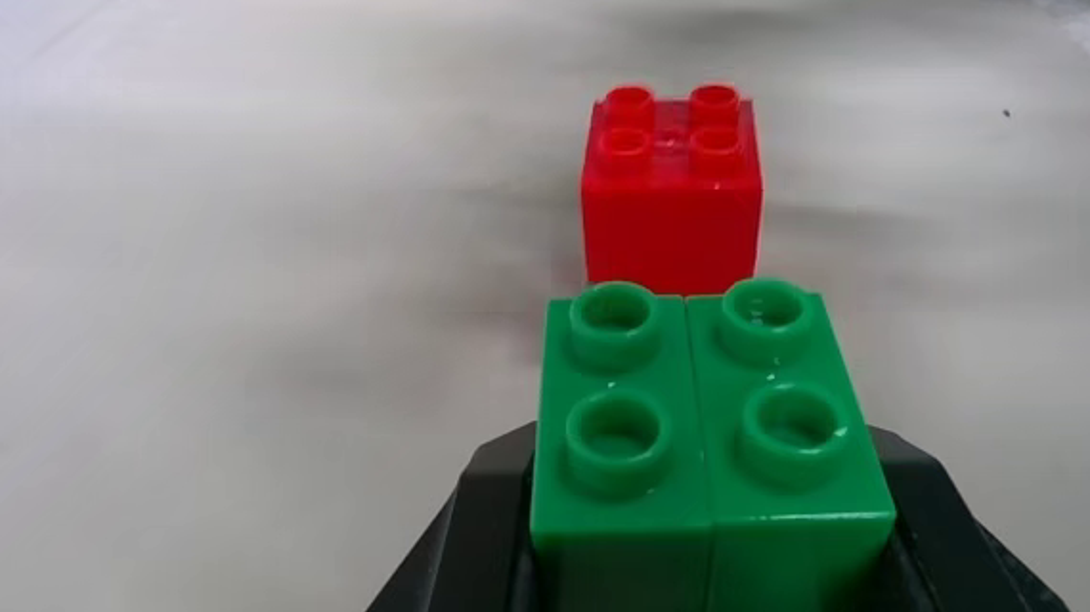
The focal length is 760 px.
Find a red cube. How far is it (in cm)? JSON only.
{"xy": [674, 188], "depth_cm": 12.7}
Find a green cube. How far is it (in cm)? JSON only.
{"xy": [618, 488], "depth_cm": 6.6}
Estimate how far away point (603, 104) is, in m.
0.140
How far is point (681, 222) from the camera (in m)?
0.131
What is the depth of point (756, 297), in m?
0.082
